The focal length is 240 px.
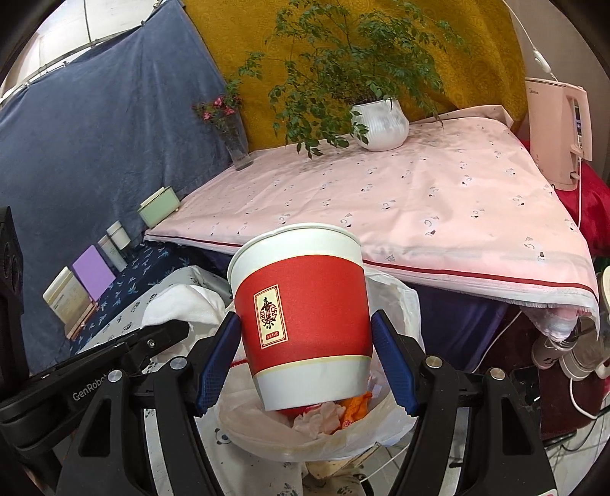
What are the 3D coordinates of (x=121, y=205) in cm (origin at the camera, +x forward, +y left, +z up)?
(84.9, 87.6, 24.3)

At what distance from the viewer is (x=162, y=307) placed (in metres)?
0.132

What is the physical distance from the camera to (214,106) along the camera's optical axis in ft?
2.818

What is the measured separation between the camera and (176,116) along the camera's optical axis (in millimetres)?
902

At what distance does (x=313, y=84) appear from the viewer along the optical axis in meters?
0.518

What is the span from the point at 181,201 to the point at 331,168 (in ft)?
2.826

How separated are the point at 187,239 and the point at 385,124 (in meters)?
0.589

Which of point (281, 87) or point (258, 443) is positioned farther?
point (281, 87)

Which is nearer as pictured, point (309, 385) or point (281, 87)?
point (309, 385)

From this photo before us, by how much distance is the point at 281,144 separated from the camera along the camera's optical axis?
1.097m

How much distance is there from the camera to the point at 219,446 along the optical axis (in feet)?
0.549

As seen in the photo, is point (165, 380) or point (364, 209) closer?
point (165, 380)

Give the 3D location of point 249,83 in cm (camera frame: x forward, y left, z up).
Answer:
(83.3, 25.9, 77.5)

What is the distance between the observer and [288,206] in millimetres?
468

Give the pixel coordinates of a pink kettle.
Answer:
(557, 130)

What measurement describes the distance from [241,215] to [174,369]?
0.469 meters

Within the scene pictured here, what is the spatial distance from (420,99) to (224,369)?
0.553m

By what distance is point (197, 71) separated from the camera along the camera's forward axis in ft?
2.652
